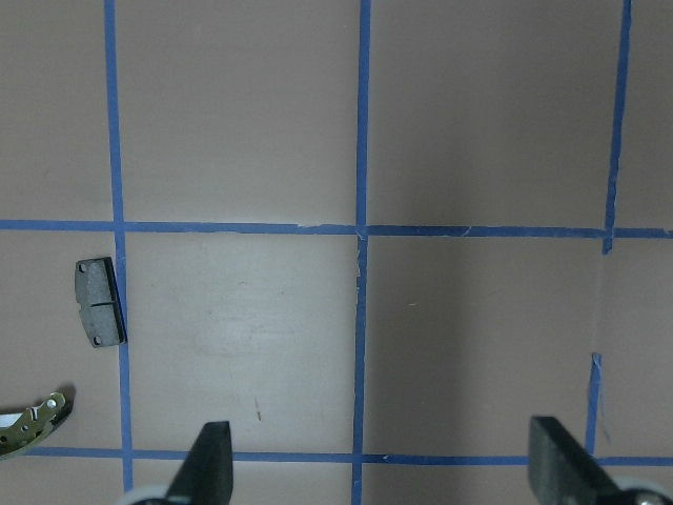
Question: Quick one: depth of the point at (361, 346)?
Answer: Depth: 50 centimeters.

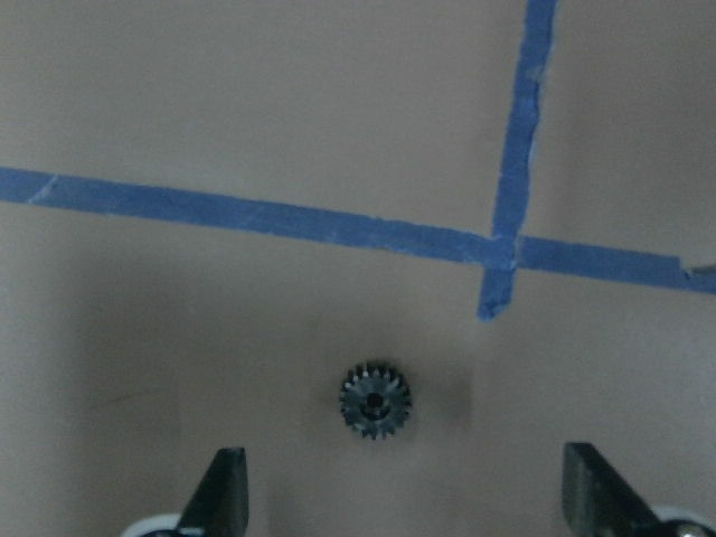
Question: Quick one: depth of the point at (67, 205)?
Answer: Depth: 16 centimeters.

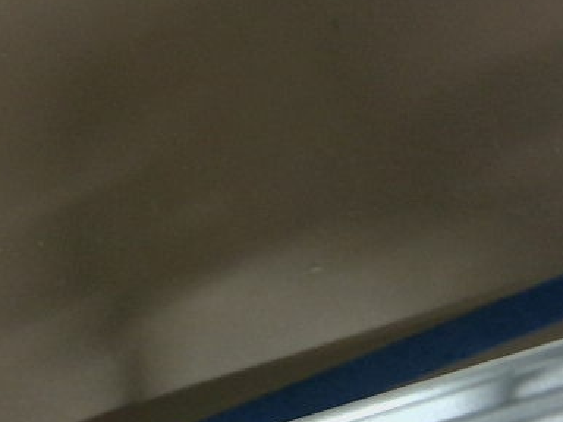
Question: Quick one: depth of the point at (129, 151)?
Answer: Depth: 15 centimeters.

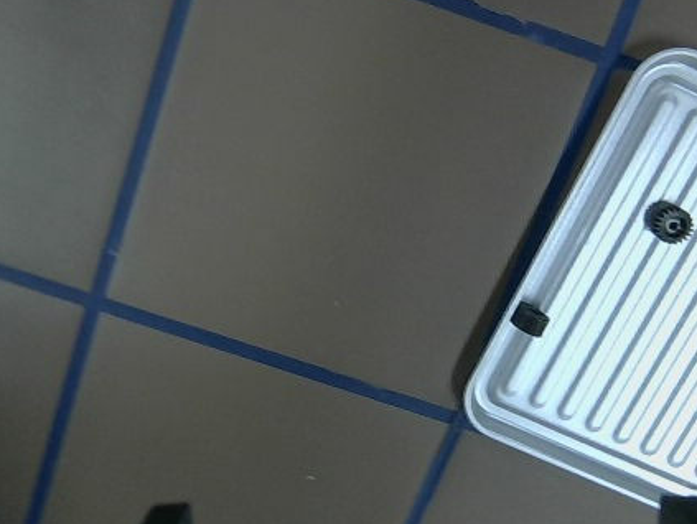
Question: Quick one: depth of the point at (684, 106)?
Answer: Depth: 44 centimeters.

